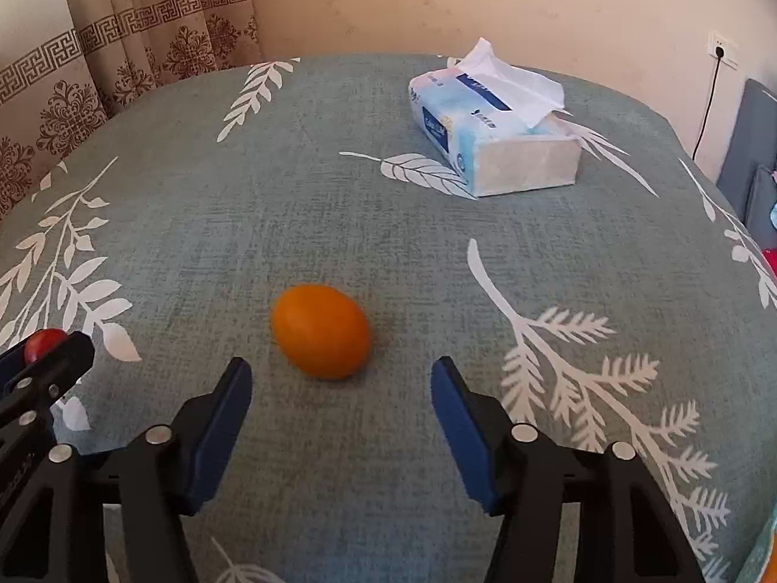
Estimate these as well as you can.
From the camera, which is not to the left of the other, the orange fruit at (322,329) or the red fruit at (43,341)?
the orange fruit
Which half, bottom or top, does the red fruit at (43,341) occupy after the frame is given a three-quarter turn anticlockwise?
top
